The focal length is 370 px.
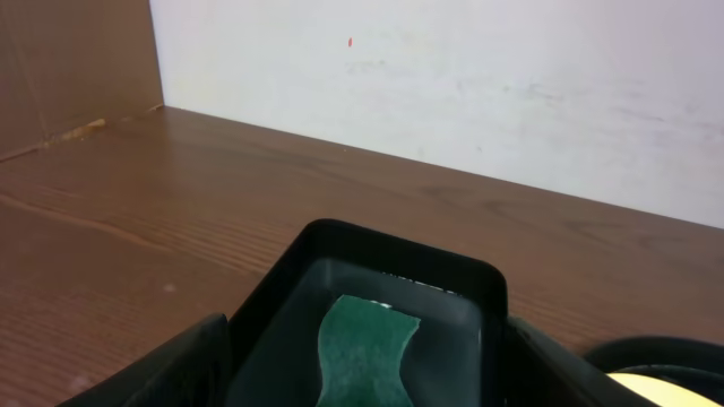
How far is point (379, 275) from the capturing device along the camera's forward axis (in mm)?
359

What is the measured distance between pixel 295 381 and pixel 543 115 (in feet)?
1.592

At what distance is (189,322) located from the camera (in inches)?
11.37

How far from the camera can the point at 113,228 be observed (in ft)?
1.229

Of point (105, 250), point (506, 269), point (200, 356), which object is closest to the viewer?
point (200, 356)

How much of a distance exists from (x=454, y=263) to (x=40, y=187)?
474mm

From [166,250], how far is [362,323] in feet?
0.709

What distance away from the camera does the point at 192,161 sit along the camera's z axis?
1.711 ft

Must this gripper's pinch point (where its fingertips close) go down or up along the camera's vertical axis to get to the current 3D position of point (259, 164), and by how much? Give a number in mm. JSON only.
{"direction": "up", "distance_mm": 92}

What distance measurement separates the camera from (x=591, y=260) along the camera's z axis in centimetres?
43.1

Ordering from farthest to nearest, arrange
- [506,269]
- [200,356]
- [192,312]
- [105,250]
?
[506,269] → [105,250] → [192,312] → [200,356]

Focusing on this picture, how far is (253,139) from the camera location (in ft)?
2.013

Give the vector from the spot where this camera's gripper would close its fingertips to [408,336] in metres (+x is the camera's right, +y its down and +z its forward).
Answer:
(0.033, 0.062, 0.170)

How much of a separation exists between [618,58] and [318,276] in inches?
18.78

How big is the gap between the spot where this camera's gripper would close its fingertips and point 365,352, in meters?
0.168

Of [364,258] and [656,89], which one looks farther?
[656,89]

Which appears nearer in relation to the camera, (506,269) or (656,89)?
(506,269)

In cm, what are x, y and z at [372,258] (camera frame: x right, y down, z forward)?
(0.8, 5.2, 35.6)

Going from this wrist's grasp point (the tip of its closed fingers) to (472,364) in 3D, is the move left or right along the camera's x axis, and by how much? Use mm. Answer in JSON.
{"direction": "right", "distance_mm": 85}

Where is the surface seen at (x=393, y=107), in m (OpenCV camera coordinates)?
(0.045, -0.152, 0.582)

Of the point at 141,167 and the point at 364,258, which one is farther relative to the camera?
the point at 141,167

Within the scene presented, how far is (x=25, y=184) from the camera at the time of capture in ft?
1.387

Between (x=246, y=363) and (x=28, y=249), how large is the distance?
0.813 feet

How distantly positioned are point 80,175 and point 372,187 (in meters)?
0.371

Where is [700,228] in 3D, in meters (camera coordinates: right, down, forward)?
(0.492, 0.036, 0.531)

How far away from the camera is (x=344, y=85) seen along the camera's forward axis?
586 millimetres

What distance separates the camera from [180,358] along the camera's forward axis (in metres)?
0.072
